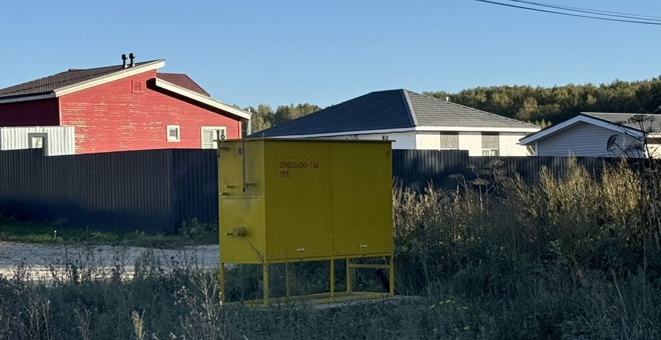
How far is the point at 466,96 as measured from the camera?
74.1m

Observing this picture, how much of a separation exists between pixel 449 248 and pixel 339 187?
1751 mm

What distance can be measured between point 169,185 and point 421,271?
10829 millimetres

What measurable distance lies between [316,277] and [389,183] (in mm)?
1788

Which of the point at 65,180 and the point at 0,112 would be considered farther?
the point at 0,112

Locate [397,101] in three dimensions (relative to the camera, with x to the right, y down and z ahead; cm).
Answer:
(276, -283, 3487)

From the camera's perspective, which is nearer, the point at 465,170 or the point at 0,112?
the point at 465,170

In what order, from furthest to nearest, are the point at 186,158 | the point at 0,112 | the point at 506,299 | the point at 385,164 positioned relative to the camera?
the point at 0,112 > the point at 186,158 > the point at 385,164 > the point at 506,299

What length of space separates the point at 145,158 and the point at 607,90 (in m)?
51.7

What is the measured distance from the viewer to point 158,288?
9.58 meters

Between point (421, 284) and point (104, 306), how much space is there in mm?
3863

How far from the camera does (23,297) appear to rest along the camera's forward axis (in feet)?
26.3

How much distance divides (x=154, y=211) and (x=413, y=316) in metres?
14.0

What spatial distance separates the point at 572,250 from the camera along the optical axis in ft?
31.4

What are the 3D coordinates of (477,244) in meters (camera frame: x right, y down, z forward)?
(1.81, 0.93, 10.52)

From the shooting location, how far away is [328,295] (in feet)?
32.7

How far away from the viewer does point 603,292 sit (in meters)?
7.28

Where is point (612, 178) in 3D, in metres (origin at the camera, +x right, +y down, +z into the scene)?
(3.66, 0.12, 11.01)

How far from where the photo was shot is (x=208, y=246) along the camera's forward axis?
1823 cm

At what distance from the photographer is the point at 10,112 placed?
3277cm

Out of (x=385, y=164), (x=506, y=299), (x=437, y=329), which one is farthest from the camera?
(x=385, y=164)

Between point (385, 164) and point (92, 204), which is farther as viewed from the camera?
point (92, 204)

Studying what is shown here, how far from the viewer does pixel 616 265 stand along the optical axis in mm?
9102
